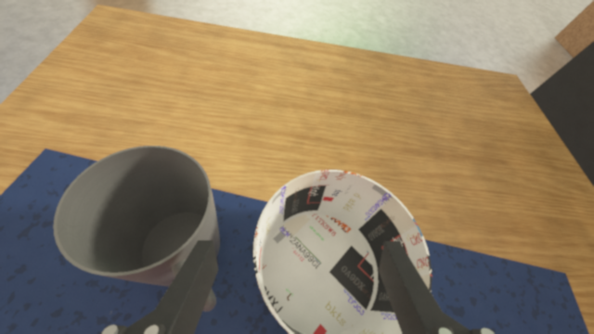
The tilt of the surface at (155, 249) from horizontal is 0°.
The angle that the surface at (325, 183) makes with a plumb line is 3°.
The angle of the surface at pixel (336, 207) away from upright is 6°.
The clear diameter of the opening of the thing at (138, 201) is 0.08 m.
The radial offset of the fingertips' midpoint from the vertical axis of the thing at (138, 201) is 0.10 m.
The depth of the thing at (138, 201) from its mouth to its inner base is 0.11 m.
